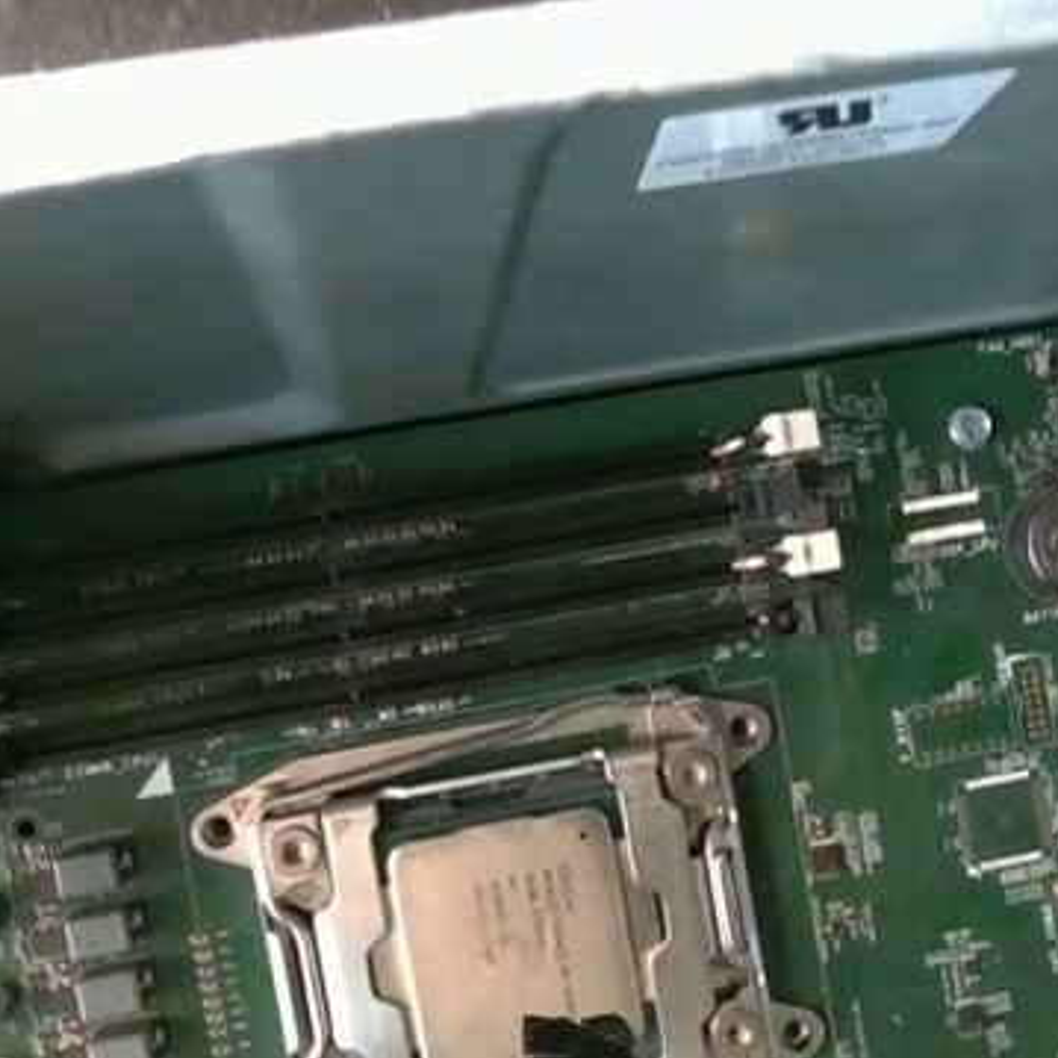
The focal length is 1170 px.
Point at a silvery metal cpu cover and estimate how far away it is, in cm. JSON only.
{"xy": [702, 897], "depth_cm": 20.3}
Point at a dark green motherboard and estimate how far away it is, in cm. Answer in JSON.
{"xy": [982, 735], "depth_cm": 21.4}
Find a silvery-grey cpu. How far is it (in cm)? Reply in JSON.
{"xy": [505, 944], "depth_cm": 19.7}
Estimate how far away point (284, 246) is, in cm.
11.3
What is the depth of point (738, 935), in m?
0.202
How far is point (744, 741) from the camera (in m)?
0.210
